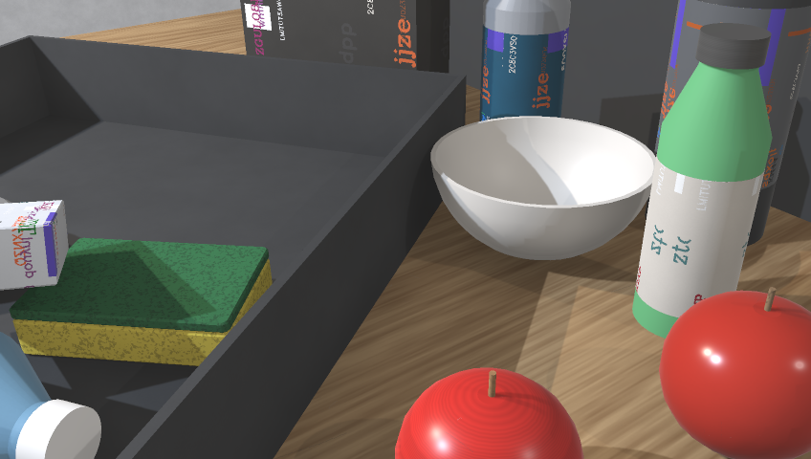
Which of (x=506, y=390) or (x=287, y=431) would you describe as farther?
(x=287, y=431)

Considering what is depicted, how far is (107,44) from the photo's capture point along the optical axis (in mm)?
644

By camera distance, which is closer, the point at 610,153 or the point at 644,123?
the point at 610,153

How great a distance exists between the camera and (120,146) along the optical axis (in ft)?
2.08

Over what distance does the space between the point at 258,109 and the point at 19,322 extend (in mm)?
293

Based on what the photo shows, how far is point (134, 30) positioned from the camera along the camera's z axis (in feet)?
3.21

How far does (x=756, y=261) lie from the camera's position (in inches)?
18.39

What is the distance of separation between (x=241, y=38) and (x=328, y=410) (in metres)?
0.68

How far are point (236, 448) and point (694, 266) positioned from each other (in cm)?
23.4

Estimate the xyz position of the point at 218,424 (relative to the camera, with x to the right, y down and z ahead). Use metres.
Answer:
(-0.069, 0.072, 0.281)

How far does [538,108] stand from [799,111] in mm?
282

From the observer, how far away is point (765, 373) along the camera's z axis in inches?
11.42

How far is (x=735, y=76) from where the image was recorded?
340 millimetres

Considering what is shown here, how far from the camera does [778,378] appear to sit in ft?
0.95

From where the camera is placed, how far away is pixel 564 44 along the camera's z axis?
58.1 centimetres

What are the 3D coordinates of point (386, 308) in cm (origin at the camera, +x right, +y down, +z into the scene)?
(-1.1, 4.5, 42.9)

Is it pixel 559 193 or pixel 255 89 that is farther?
pixel 255 89
